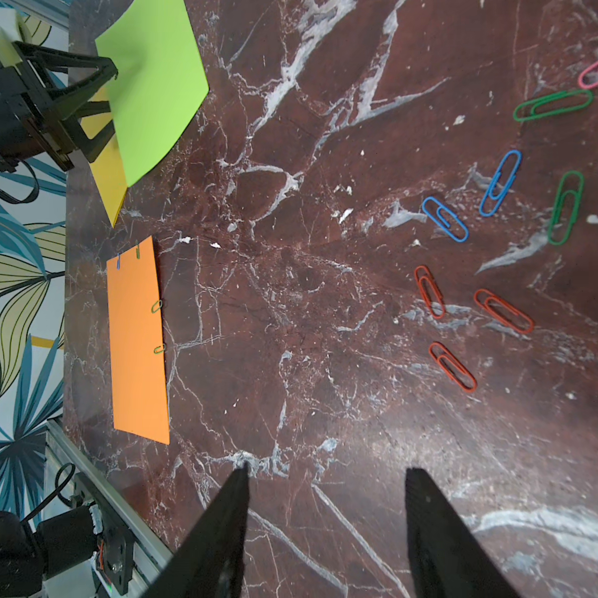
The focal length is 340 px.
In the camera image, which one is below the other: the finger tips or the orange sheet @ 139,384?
The finger tips.

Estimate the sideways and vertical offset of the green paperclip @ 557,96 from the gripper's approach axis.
Right 98mm / up 94mm.

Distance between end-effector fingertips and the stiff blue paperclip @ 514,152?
About 151mm.

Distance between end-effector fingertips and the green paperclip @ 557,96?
About 169mm.

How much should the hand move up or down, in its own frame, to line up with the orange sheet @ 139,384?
Down 180mm.

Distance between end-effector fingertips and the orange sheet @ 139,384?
About 380mm.

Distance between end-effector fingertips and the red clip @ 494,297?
About 112mm.

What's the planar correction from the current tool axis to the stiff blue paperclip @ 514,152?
Right 85mm / up 73mm.

